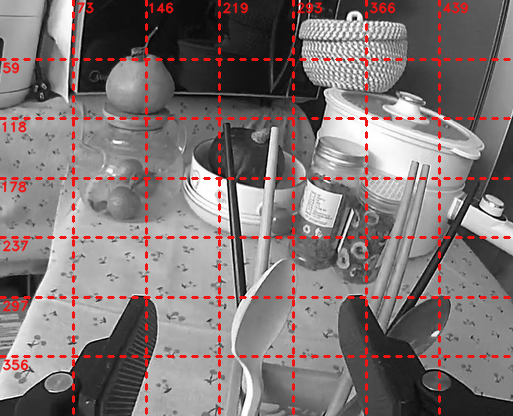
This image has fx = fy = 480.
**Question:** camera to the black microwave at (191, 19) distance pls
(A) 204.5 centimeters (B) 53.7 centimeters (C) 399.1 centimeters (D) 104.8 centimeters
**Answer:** (B) 53.7 centimeters

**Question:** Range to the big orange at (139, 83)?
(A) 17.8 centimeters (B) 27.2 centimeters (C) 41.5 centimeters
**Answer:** (C) 41.5 centimeters

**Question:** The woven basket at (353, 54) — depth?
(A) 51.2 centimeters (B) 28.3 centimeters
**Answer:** (A) 51.2 centimeters

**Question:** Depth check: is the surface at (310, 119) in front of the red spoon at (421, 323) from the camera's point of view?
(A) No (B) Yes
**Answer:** (A) No

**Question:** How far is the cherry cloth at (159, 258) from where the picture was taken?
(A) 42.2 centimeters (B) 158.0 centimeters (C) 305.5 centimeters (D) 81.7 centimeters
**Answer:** (A) 42.2 centimeters

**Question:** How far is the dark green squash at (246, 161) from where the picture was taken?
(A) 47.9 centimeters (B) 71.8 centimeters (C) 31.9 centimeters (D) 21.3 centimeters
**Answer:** (A) 47.9 centimeters

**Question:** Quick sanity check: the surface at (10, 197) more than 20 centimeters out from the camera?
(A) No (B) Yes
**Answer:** (B) Yes

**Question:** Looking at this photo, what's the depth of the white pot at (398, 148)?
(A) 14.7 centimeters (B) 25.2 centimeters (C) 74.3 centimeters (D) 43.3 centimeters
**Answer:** (D) 43.3 centimeters

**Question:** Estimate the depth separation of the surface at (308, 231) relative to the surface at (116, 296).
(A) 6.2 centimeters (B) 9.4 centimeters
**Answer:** (B) 9.4 centimeters

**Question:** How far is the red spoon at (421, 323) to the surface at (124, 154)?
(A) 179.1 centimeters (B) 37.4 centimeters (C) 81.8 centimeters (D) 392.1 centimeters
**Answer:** (B) 37.4 centimeters

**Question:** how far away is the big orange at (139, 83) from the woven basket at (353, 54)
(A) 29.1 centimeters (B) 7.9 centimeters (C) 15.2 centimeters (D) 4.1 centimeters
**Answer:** (A) 29.1 centimeters

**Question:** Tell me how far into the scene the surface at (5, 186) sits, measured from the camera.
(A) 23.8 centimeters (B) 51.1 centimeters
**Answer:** (B) 51.1 centimeters

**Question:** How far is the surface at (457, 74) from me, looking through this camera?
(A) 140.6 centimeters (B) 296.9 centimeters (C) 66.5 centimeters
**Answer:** (C) 66.5 centimeters

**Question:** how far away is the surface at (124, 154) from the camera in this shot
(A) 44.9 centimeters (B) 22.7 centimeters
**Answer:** (A) 44.9 centimeters

